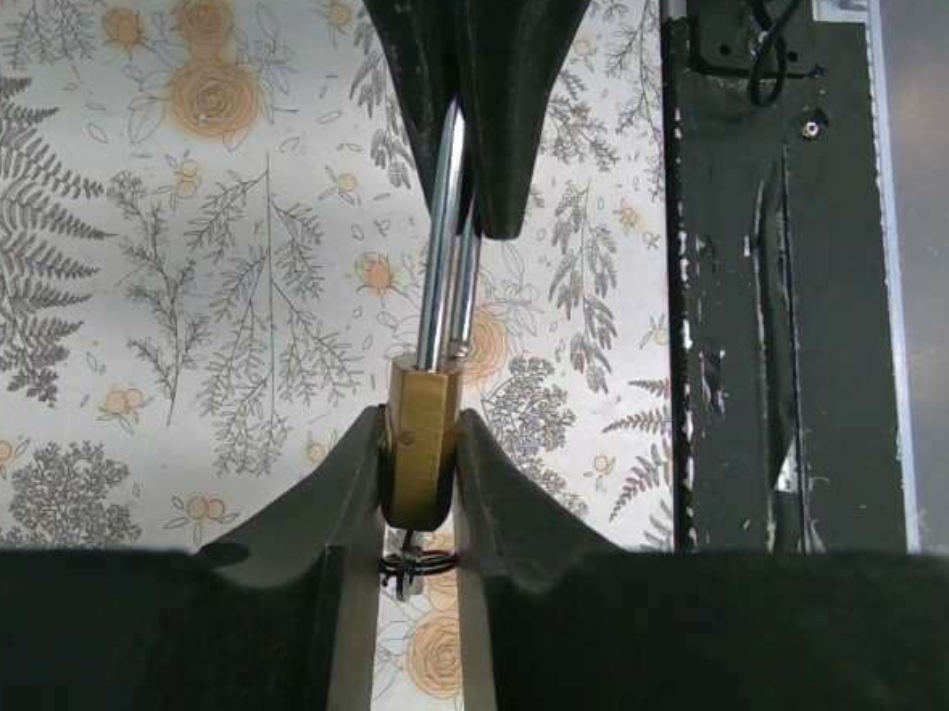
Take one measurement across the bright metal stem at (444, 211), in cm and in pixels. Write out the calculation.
Real size ≈ 4.3 cm
Opposite edges: (426, 370), (457, 102)
Size in pixels = sqrt((457 - 426)^2 + (370 - 102)^2) = 270 px
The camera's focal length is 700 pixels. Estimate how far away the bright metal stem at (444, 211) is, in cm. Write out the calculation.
Distance from the camera = focal length * real size / size in pixels = 700 * 4.3 / 270 = 11.1 cm
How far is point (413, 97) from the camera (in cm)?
11.0
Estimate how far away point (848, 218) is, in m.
0.376
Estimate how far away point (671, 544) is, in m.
0.344
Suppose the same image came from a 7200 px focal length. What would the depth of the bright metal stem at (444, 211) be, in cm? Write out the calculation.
Distance from the camera = focal length * real size / size in pixels = 7200 * 4.3 / 270 = 114.7 cm
